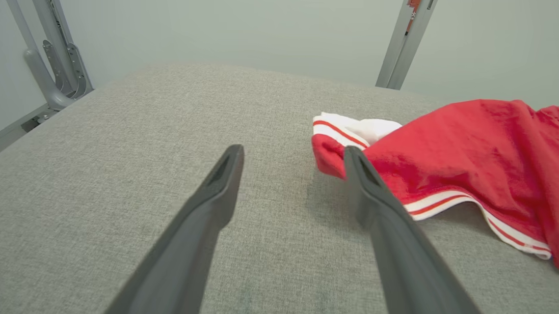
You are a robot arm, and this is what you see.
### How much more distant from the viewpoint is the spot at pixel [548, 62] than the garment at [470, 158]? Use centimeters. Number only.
39.3

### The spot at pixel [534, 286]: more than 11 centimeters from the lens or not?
yes

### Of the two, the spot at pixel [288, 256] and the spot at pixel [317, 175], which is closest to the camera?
spot at pixel [288, 256]

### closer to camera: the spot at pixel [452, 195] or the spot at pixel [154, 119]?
spot at pixel [452, 195]

